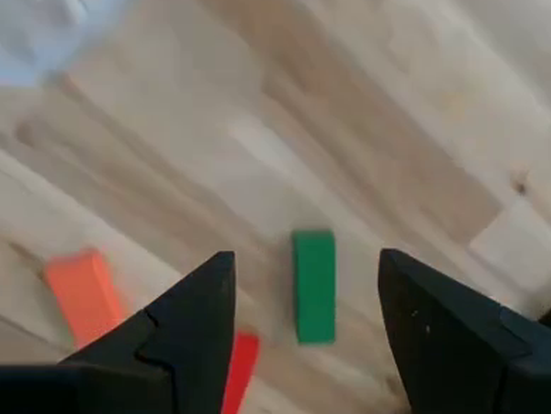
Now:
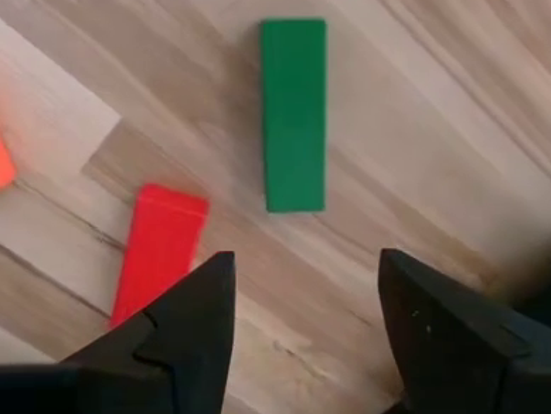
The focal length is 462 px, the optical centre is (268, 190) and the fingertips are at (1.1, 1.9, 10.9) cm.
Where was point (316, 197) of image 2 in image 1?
[329, 330]
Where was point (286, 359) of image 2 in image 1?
out of view
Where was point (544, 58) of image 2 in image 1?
[461, 244]
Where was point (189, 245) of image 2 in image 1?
[250, 370]
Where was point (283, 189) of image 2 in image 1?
[307, 325]
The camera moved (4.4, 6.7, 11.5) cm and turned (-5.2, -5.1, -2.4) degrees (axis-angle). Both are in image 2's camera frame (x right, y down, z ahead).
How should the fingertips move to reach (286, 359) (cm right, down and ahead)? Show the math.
Same point in image 1: out of view, so can't triangulate
Depth by eye ≈ 24.3 cm
Right of the camera = (x - centre x) × depth / focal length = (286 - 268) × 24.3 / 462 = 0.9 cm
Down from the camera = (y - centre y) × depth / focal length = (359 - 190) × 24.3 / 462 = 8.9 cm
From the fingertips = (right, down, depth) - fingertips = (0.9, 8.9, 24.3) - (1.1, 1.9, 10.9) = (-0.2, 7.0, 13.4) cm
Would the fingertips close on that exact spot? no
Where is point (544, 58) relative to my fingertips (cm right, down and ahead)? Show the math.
Same point in image 1: (461, 244)
Lens distortion: small
With the camera's turn undone = (461, 244) rotated by (5.2, 5.1, 2.4) degrees = (508, 212)
Disparity in y = 212 - 58 = 154 px
Pixels from centre = 212 - 190 = 22 px
Depth = (focal length × move down - pixels from centre × move ahead) / disparity = (462 × 6.7 - 22 × 11.5) / 154 = (3095.4 - 253) / 154 = 2842.4 / 154 = 18.5 cm
Right of the camera = (x - centre x) × depth / focal length = (544 - 268) × 18.5 / 462 = 11.1 cm
Down from the camera = (y - centre y) × depth / focal length = (58 - 190) × 18.5 / 462 = -5.3 cm
From the fingertips = (right, down, depth) - fingertips = (11.1, -5.3, 18.5) - (1.1, 1.9, 10.9) = (10.0, -7.2, 7.6) cm
Would the fingertips close on that exact spot? no
